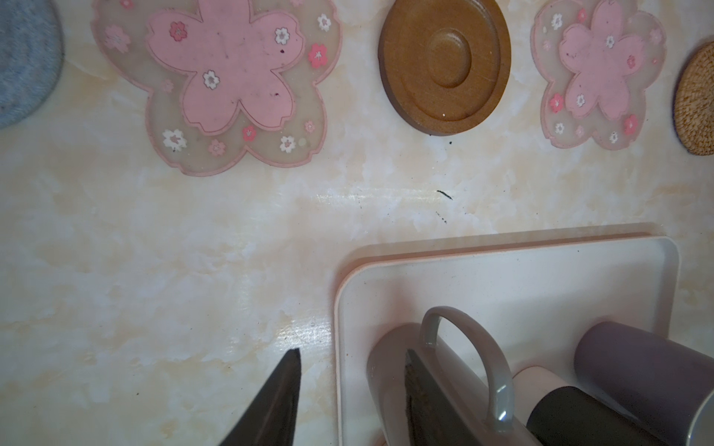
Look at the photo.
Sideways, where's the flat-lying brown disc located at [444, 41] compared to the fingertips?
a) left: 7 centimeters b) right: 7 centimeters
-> b) right: 7 centimeters
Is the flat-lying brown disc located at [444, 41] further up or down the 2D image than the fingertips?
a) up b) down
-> a) up
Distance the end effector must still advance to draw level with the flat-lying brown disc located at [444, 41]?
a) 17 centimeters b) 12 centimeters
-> a) 17 centimeters
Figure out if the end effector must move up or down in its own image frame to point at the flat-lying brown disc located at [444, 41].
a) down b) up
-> b) up
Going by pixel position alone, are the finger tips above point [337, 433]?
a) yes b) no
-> a) yes
